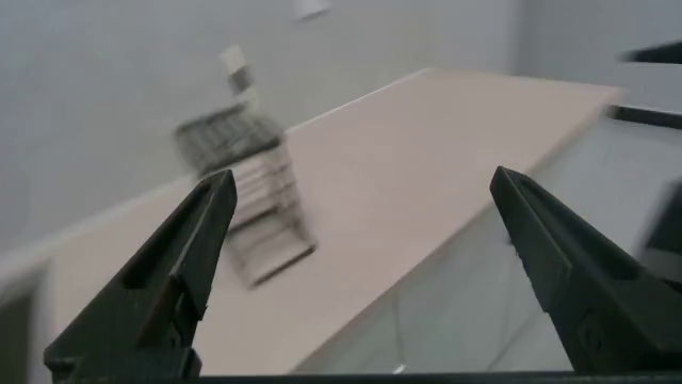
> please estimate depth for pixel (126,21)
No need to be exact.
It's 643 millimetres away.
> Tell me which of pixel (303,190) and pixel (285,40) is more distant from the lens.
Pixel (285,40) is the farther one.
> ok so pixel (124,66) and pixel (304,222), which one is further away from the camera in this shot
I'd go with pixel (124,66).
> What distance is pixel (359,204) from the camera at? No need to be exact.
Maybe 593 millimetres.
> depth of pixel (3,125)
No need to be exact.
About 591 millimetres.
